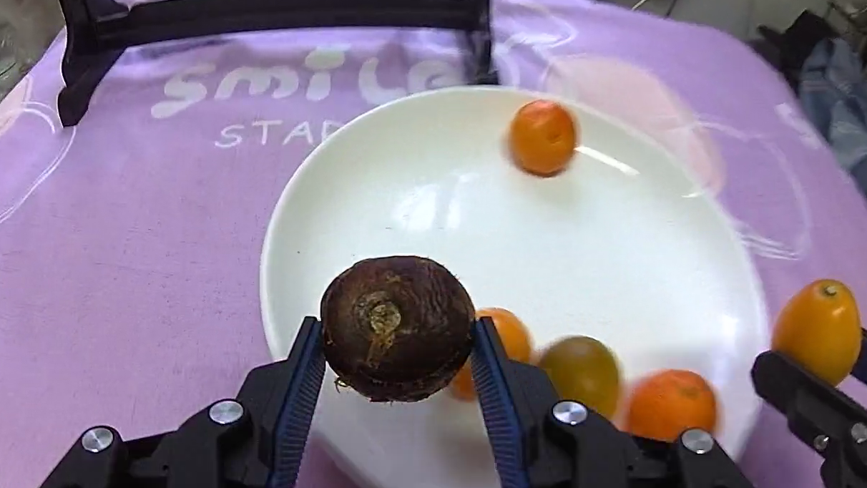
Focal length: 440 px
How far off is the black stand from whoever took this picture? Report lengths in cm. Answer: 30.2 cm
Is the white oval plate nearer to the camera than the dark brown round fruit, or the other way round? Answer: the dark brown round fruit
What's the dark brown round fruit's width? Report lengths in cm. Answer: 4.0 cm
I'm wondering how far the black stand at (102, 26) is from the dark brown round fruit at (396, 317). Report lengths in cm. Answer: 38.2 cm
